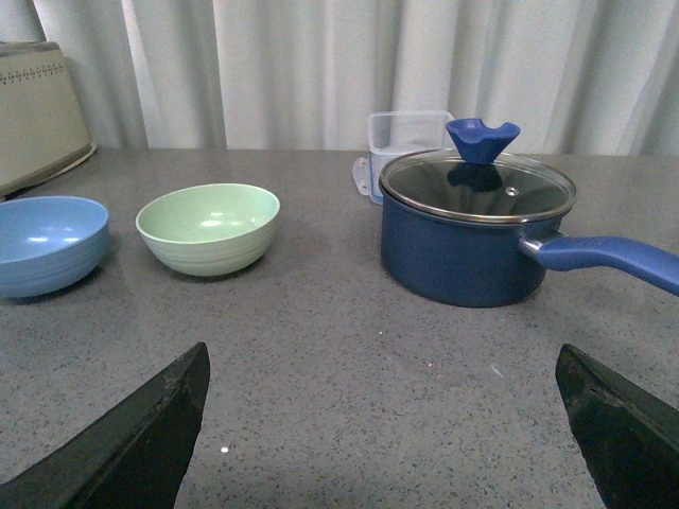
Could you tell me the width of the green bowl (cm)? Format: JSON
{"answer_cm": 11.5}
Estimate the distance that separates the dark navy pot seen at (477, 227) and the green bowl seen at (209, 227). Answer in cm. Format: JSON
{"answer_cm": 29.0}
